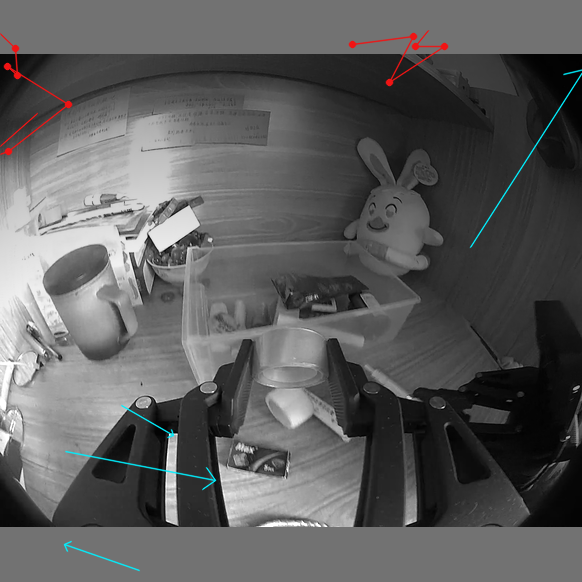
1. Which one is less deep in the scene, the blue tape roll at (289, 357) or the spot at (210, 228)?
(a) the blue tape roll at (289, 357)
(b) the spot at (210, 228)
(a) the blue tape roll at (289, 357)
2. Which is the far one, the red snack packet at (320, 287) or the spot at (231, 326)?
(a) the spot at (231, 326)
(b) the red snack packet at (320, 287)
(b) the red snack packet at (320, 287)
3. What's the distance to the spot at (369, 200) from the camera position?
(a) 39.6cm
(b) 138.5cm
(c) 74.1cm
(a) 39.6cm
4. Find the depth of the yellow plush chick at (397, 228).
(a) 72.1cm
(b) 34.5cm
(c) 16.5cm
(b) 34.5cm
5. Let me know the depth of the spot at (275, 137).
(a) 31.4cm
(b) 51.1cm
(a) 31.4cm
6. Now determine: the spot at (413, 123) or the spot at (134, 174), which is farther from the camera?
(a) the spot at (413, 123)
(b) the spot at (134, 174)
(a) the spot at (413, 123)
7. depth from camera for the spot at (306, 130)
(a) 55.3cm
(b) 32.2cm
(b) 32.2cm
